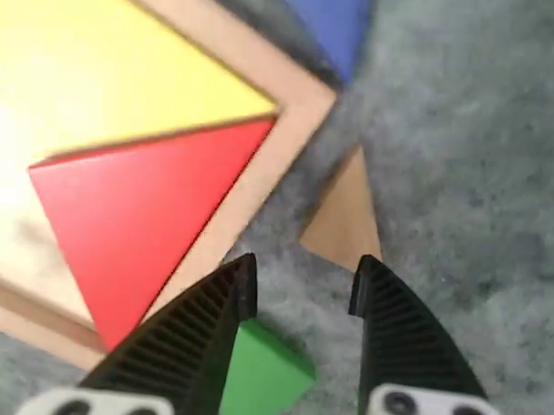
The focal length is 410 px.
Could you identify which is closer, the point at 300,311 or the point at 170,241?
the point at 170,241

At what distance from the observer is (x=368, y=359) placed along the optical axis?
0.285 feet

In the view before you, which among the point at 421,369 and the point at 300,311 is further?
the point at 300,311

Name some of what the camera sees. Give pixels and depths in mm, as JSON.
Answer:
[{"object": "tan triangle", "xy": [343, 217], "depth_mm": 123}]

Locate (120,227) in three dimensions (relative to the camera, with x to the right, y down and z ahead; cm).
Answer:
(-4.6, 0.6, 12.1)

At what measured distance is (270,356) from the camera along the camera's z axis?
5.54 inches

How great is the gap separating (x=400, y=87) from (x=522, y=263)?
0.238 feet

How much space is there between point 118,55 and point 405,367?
99 mm

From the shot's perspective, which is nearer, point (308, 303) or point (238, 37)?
point (238, 37)

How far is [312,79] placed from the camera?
10.6 cm

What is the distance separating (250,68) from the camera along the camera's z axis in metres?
0.105

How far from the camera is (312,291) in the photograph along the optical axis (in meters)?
0.142

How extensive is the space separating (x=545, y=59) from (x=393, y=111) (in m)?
0.042

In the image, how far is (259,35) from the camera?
0.341 feet

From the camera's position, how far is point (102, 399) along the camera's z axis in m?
0.072

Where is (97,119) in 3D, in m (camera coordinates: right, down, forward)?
(-0.049, -0.024, 0.112)

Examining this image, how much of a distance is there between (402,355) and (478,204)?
0.212 feet

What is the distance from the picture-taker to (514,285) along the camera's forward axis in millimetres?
141
